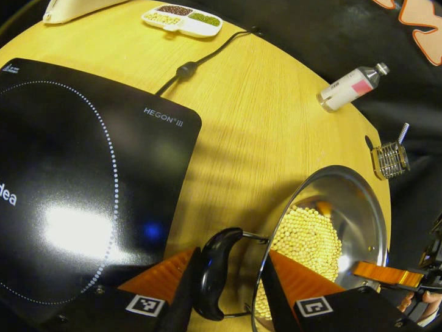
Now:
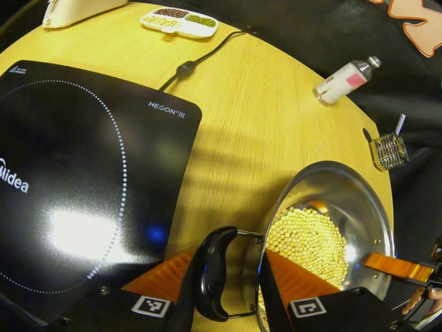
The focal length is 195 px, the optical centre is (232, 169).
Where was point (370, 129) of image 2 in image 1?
[373, 136]
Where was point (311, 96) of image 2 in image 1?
[315, 102]
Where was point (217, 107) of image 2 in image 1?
[218, 112]
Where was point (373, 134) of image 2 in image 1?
[375, 142]
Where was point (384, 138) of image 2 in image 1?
[386, 146]
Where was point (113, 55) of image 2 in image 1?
[111, 53]
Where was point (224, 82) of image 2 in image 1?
[226, 85]
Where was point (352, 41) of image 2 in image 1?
[359, 46]
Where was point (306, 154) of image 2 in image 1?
[307, 162]
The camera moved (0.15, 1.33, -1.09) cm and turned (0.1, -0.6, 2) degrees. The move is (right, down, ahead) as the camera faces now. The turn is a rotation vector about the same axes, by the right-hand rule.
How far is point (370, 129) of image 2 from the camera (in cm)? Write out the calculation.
Same point in image 1: (373, 136)
Lens distortion: too large to triangulate
Estimated depth ≈ 56.0 cm
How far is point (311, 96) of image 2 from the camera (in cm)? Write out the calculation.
Same point in image 1: (315, 102)
Lens distortion: too large to triangulate
Estimated depth ≈ 40.6 cm
